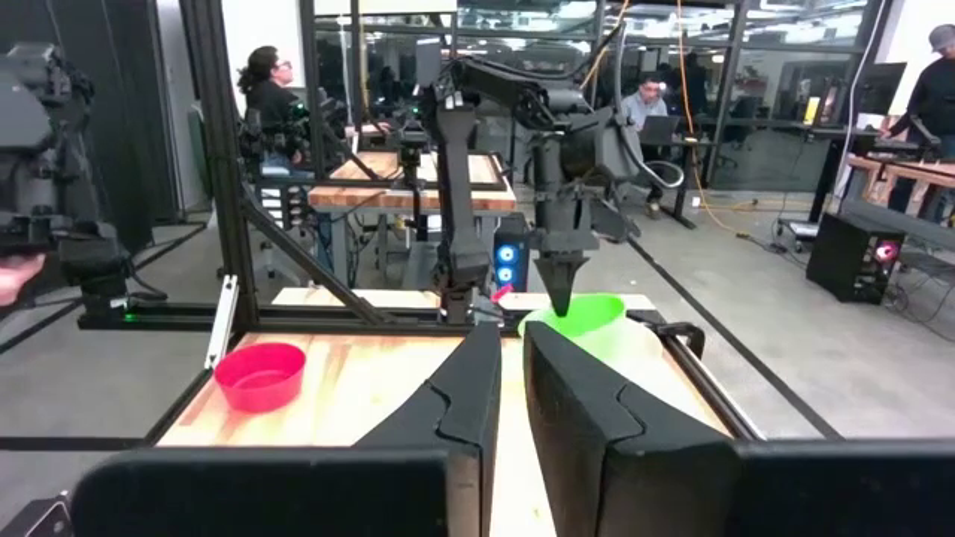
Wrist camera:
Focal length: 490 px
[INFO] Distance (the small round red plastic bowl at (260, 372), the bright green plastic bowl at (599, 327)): 53.4 cm.
